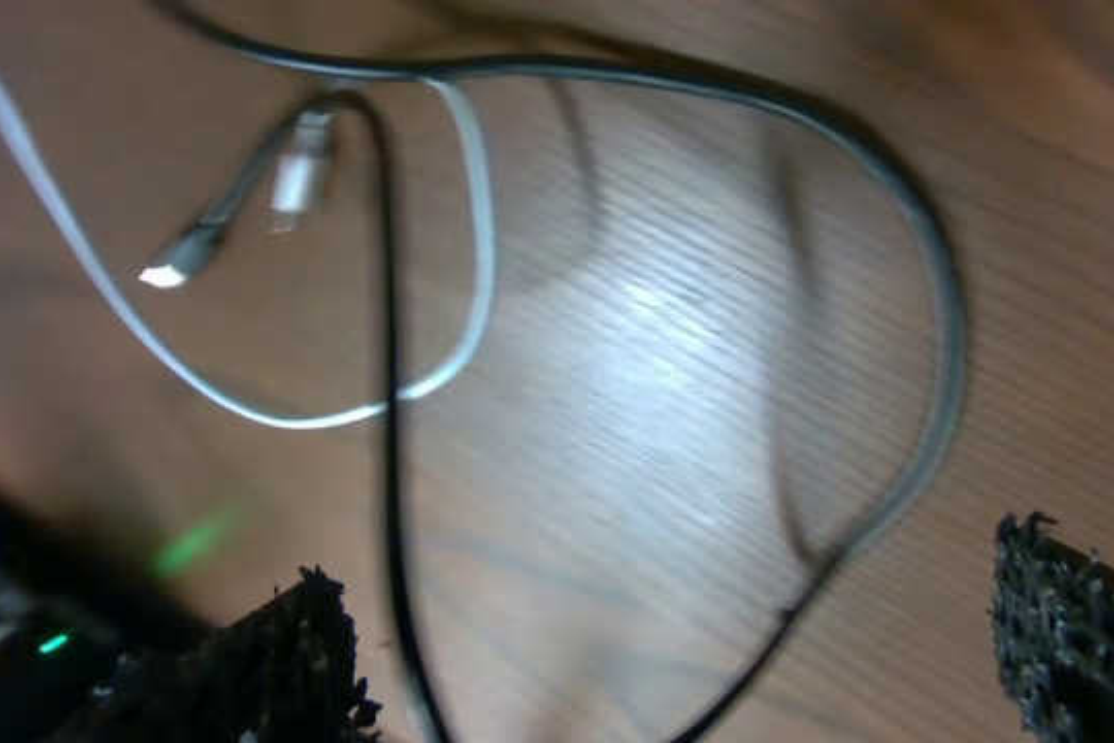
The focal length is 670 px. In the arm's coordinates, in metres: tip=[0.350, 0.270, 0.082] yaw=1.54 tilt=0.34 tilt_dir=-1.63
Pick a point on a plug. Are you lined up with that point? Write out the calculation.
Plug: pixel (308, 157)
Going straight down, the gripper lands at: (768, 367)
Error right in the picture ≈ -0.138 m
Error up in the picture ≈ 0.047 m
Picture right, in the arm's axes = (cos(yaw), sin(yaw)) = (cos(1.54), sin(1.54)) = (0.031, 1.000)
Picture up, in the arm's axes = (-sin(yaw), cos(yaw)) = (-1.000, 0.031)
Move = error right × picture right + error up × picture up = -0.138 × (0.031, 1.000) + 0.047 × (-1.000, 0.031) = (-0.051, -0.137) m
Target = tip + move = (0.350, 0.270) + (-0.051, -0.137) = (0.299, 0.133) m
Distance to move = √((-0.051)² + (-0.137)²) = 0.146 m
Lined up (within 0.02 m)? 0.146 ≥ 0.02, so no
